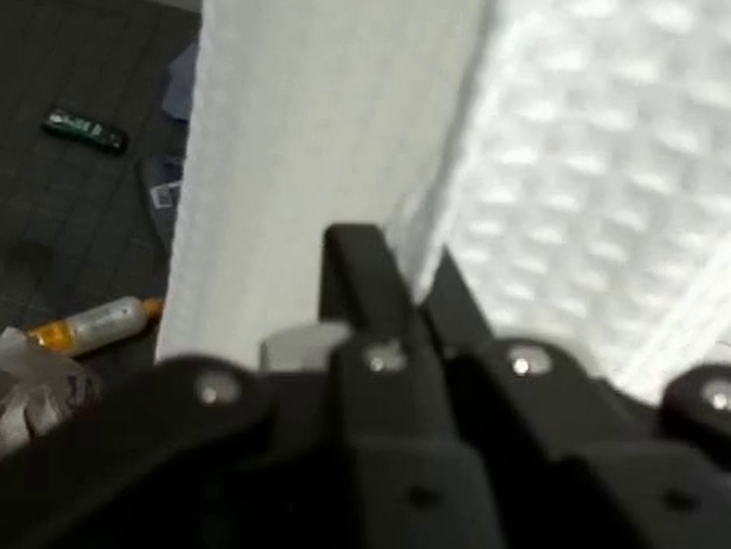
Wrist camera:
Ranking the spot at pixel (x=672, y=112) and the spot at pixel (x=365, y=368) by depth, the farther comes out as the spot at pixel (x=672, y=112).
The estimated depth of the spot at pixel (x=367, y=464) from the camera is 10.3cm.
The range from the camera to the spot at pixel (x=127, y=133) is 180.9cm.
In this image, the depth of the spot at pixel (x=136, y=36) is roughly 191.6cm.
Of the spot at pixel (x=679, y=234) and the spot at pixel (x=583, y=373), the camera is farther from the spot at pixel (x=679, y=234).
